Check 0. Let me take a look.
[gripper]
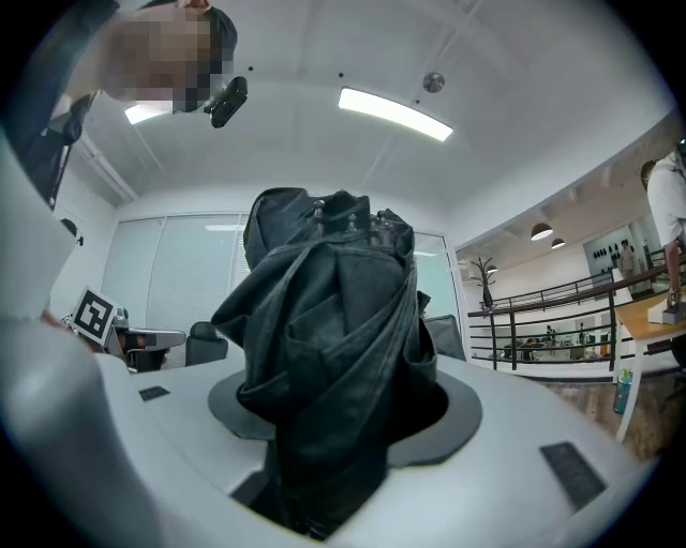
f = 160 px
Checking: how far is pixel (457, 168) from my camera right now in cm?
222 cm
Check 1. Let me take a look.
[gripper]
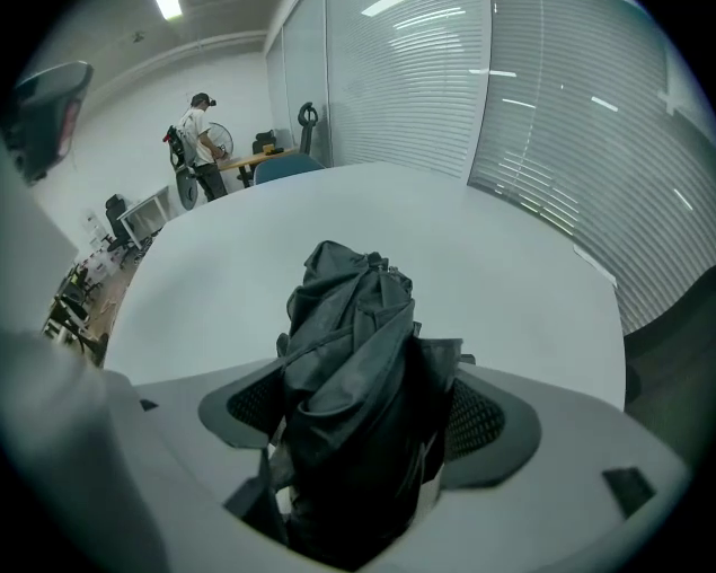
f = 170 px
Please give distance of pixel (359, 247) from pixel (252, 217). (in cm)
29 cm
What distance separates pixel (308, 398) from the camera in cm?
8 cm
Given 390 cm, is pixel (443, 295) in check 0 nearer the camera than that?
yes
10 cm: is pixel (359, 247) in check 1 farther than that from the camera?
yes
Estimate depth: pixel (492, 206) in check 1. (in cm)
36 cm
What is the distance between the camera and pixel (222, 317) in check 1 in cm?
18 cm
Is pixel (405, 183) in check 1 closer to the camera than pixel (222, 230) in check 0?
yes
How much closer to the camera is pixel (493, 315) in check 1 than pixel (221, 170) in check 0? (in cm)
152 cm
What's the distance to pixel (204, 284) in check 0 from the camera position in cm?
137 cm
